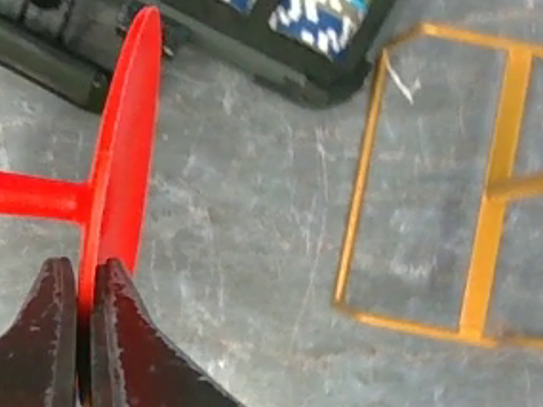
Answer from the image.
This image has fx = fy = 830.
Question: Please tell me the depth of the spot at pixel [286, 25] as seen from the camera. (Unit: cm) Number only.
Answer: 41.2

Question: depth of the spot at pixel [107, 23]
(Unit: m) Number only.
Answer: 0.444

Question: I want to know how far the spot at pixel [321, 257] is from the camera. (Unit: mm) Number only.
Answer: 472

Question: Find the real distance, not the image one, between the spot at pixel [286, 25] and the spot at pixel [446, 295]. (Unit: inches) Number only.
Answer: 6.9

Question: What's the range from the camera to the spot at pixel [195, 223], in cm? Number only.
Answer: 46.2

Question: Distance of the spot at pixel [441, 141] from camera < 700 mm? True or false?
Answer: true

